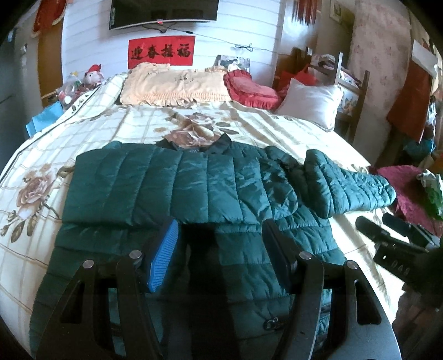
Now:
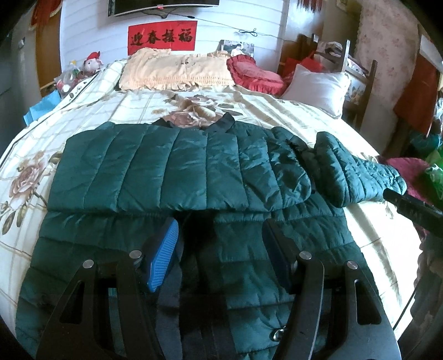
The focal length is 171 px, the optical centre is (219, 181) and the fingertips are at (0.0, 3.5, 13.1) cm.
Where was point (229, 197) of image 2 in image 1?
[226, 212]
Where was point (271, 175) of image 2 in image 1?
[262, 193]
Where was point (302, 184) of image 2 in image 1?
[289, 199]
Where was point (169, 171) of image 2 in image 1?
[176, 190]
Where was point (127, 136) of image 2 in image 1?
[136, 157]
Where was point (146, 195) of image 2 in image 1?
[158, 211]
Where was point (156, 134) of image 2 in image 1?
[163, 156]
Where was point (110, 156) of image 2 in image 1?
[122, 175]
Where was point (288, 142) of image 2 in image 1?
[279, 161]
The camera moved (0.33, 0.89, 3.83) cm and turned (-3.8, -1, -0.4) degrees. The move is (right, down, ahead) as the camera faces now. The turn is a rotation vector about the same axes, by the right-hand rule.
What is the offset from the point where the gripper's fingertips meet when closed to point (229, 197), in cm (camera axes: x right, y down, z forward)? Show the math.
In image 1: (226, 212)
Lens distortion: small
With the camera's turn undone = (226, 212) rotated by (3.8, 1, 0.4) degrees = (229, 200)
Parallax in y = 200 − 197 = 3 px, too small to triangulate
Estimated depth ≈ 18.4 cm
Right of the camera = (x − centre x) × depth / focal length = (229 − 219) × 18.4 / 171 = 1.1 cm
Down from the camera = (y − centre y) × depth / focal length = (197 − 181) × 18.4 / 171 = 1.7 cm
From the fingertips = (right, down, depth) − fingertips = (1.1, 1.7, 18.4) − (0.0, 3.5, 13.1) = (1.1, -1.8, 5.3) cm
Between the fingers? no
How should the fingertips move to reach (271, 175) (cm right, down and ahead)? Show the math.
In image 1: (262, 193)
Lens distortion: small
With the camera's turn undone = (262, 193) rotated by (3.8, 1, 0.4) degrees = (265, 182)
Parallax in y = 182 − 175 = 7 px, too small to triangulate
Estimated depth ≈ 21.9 cm
Right of the camera ≈ 6.9 cm
Down from the camera ≈ -0.7 cm
From the fingertips = (right, down, depth) − fingertips = (6.9, -0.7, 21.9) − (0.0, 3.5, 13.1) = (6.9, -4.2, 8.8) cm
Between the fingers? no
